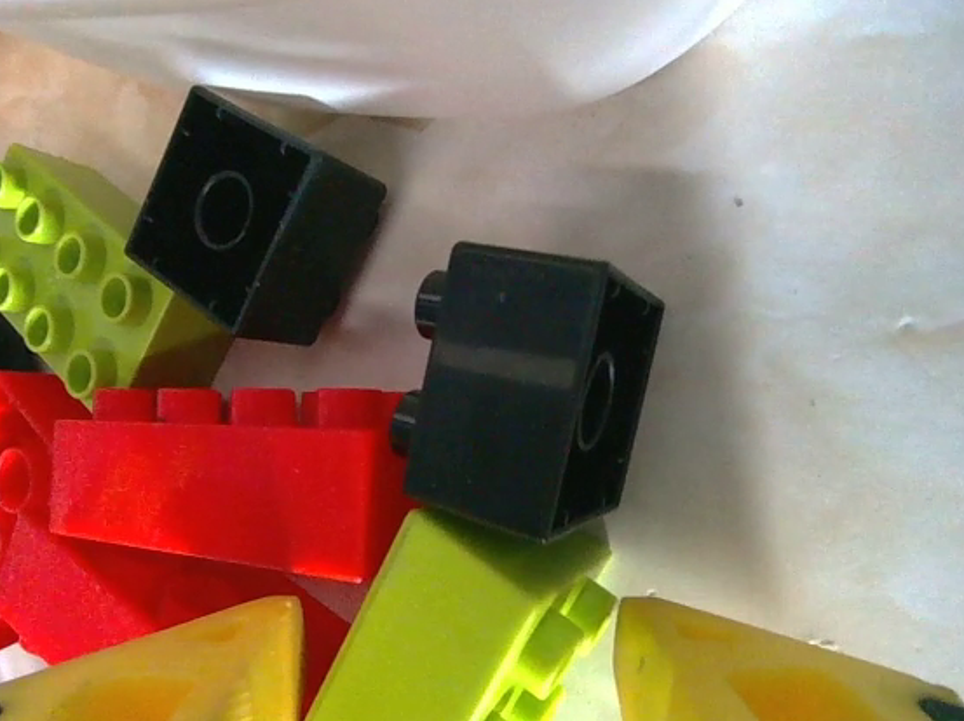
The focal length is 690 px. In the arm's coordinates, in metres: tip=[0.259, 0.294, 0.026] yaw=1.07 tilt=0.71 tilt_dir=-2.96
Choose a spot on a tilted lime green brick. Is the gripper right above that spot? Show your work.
Tilted lime green brick: at (441, 680)
Spot straight below the gripper: (463, 631)
Error right in the image ≈ 0.005 m, after correcting for the viewing angle (in raw pixels, the point is left of the landing spot)
Error up in the image ≈ -0.001 m
Image right, in the arm's axes = (cos(yaw), sin(yaw)) = (cos(1.07), sin(1.07)) = (0.480, 0.877)
Image up, in the arm's axes = (-sin(yaw), cos(yaw)) = (-0.877, 0.480)
Move = error right · image right + error up · image up = 0.005 · (0.480, 0.877) + (-0.001) · (-0.877, 0.480) = (0.003, 0.004) m
Goal = tip + move = (0.259, 0.294) + (0.003, 0.004) = (0.262, 0.298) m
Distance to move = √(0.003² + 0.004²) = 0.005 m
Lined up (within 0.02 m)? 0.005 < 0.02, so yes
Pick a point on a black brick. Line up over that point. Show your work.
Black brick: at (529, 384)
Spot straight below the gripper: (463, 631)
Error right in the image ≈ 0.017 m
Error up in the image ≈ 0.032 m
Image right, in the arm's axes = (cos(yaw), sin(yaw)) = (cos(1.07), sin(1.07)) = (0.480, 0.877)
Image up, in the arm's axes = (-sin(yaw), cos(yaw)) = (-0.877, 0.480)
Move = error right · image right + error up · image up = 0.017 · (0.480, 0.877) + 0.032 · (-0.877, 0.480) = (-0.020, 0.030) m
Goal = tip + move = (0.259, 0.294) + (-0.020, 0.030) = (0.239, 0.324) m
Distance to move = √((-0.020)² + 0.030²) = 0.036 m
Lined up already (within 0.02 m)? 0.036 ≥ 0.02, so no
